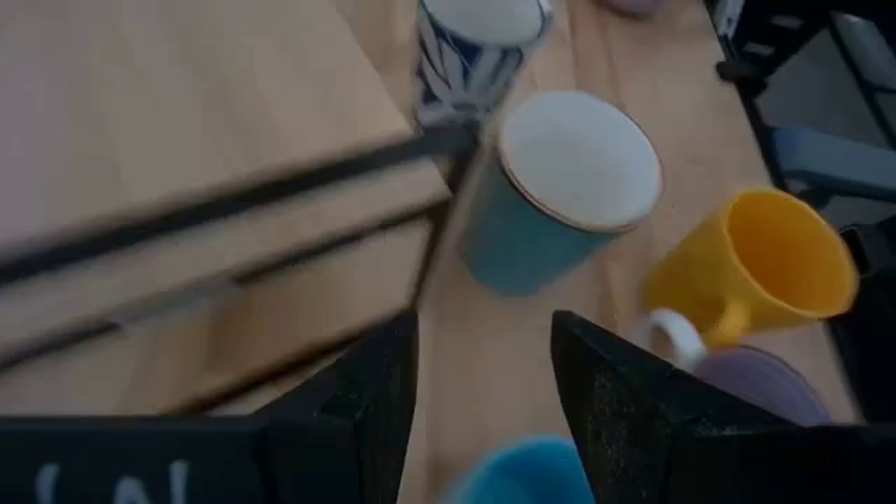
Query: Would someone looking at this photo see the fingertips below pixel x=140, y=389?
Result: no
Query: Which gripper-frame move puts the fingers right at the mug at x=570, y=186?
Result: right: 50 millimeters, up: 10 millimeters, forward: 131 millimeters
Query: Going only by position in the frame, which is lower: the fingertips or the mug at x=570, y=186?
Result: the fingertips
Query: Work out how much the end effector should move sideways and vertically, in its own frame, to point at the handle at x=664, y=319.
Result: right: 108 millimeters, down: 64 millimeters
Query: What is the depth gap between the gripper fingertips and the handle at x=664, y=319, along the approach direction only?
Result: 128 millimeters
